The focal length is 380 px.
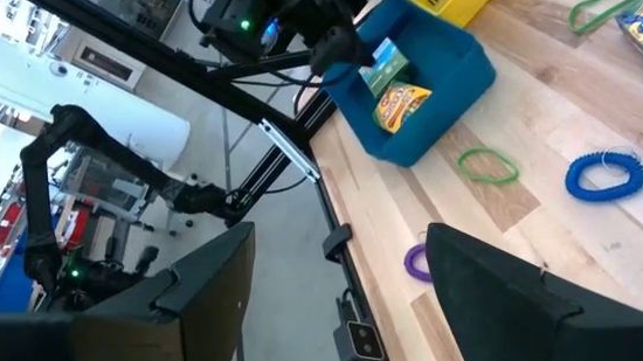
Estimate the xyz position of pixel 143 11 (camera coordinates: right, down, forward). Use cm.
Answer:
(-211.4, -200.9, 433.7)

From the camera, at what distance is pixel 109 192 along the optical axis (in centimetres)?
330.3

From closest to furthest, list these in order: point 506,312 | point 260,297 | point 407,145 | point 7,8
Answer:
point 506,312
point 407,145
point 260,297
point 7,8

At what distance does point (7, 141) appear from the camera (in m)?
3.977

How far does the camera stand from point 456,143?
47.9cm

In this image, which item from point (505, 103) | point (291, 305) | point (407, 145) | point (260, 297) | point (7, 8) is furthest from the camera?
point (7, 8)

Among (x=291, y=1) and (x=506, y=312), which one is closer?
(x=506, y=312)

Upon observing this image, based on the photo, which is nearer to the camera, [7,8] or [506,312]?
[506,312]

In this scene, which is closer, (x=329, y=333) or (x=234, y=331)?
(x=234, y=331)

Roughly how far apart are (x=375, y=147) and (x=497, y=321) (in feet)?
1.469

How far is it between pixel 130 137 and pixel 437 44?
3.691 meters

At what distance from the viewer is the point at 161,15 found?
4.444 m

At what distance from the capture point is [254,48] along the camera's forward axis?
1.407 feet

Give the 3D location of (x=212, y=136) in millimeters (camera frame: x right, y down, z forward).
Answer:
(-1114, -452, 3801)

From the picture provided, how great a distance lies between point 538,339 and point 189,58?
63.1cm

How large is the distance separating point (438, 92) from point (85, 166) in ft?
11.654

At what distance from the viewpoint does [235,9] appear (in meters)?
0.403

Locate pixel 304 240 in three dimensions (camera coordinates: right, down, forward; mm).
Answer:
(-99, 338, 2162)

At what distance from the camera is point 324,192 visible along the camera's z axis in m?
0.652

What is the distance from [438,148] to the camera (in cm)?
49.6

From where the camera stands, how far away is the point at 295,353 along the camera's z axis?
6.049ft

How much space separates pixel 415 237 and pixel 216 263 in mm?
419

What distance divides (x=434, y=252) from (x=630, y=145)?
33.7 centimetres
